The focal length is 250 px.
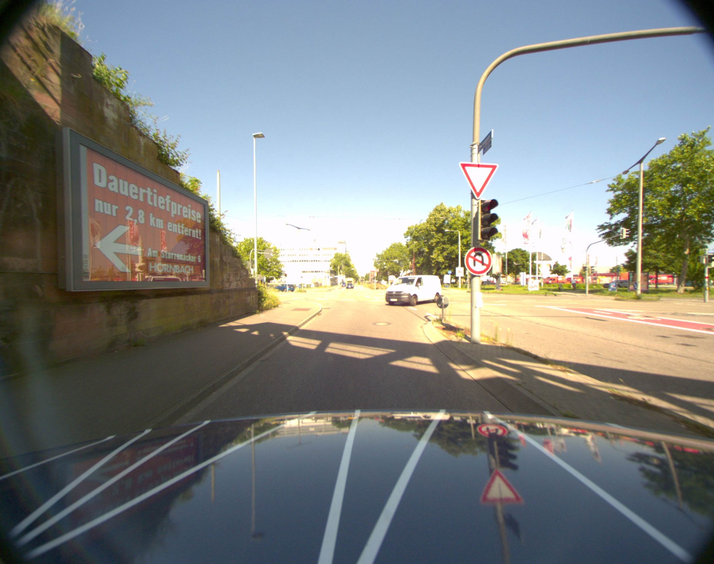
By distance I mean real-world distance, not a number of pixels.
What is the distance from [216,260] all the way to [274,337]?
3846 millimetres

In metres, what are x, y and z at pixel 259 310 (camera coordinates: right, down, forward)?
(-5.00, 1.31, 12.73)

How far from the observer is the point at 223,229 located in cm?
951

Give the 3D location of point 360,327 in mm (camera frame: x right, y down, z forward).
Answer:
(85, 1571, 9312)

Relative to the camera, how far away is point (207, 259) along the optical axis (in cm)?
831

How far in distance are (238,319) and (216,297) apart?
74.9 inches

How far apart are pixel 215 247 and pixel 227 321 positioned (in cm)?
287

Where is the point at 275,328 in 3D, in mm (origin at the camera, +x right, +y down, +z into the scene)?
(-2890, 1528, 8792)

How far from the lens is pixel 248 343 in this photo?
21.8ft

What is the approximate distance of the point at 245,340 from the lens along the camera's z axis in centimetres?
703

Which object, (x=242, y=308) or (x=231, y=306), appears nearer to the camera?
(x=231, y=306)

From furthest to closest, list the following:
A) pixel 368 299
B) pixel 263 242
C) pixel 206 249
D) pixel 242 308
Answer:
pixel 263 242
pixel 368 299
pixel 242 308
pixel 206 249

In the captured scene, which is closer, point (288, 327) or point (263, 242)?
point (288, 327)

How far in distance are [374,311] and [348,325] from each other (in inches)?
186

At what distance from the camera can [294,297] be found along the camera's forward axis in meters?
27.2

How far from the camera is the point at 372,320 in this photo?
11.2m

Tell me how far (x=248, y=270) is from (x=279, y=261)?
6802cm

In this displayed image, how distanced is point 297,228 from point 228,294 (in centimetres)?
3007

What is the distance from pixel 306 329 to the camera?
915 cm

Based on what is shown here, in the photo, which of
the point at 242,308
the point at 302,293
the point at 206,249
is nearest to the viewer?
the point at 206,249

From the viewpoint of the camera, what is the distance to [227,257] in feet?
32.8

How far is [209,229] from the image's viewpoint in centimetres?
868
